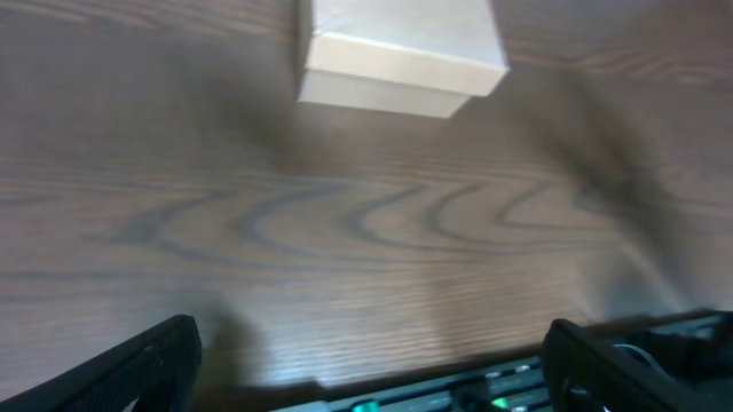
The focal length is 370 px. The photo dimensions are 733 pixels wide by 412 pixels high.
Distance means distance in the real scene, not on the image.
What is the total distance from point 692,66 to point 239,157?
35.85 inches

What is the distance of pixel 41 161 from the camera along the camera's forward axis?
0.35 metres

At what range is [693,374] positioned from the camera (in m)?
0.37

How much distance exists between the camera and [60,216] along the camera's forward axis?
341 mm

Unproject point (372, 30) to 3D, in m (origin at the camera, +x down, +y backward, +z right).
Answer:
(-0.178, -0.375, 0.005)

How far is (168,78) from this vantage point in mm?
411

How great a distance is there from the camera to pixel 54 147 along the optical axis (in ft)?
1.17

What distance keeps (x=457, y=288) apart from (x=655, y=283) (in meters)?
0.34

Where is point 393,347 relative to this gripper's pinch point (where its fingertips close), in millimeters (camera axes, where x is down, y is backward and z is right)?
(119, -307, 29)

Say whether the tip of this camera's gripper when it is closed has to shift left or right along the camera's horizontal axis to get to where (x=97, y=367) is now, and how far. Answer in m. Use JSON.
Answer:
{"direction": "left", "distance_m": 0.048}

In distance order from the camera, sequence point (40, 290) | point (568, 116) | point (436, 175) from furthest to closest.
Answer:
point (568, 116) > point (436, 175) > point (40, 290)

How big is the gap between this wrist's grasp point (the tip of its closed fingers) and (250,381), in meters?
0.31

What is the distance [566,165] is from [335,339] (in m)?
0.43

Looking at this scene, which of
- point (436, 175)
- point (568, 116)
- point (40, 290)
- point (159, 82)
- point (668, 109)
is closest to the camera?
point (40, 290)

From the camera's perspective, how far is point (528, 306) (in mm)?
470

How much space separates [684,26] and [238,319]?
104.2cm

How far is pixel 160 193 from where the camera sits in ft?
1.23

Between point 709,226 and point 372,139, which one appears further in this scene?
point 709,226

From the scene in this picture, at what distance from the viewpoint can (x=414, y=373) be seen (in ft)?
1.31

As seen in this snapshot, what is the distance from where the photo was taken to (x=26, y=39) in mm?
377

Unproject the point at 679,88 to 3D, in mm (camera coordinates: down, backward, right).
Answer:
(-230, -720, 611)

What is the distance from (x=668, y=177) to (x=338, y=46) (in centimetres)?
61.6

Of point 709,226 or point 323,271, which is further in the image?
point 709,226

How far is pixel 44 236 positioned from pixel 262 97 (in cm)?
25.3

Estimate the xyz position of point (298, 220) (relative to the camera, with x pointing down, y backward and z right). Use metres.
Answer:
(0.016, -0.410, -0.076)

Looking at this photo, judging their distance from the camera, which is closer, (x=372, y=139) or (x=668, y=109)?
(x=372, y=139)

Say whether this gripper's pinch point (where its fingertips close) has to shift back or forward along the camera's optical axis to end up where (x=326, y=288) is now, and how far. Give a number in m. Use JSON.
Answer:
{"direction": "forward", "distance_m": 0.303}
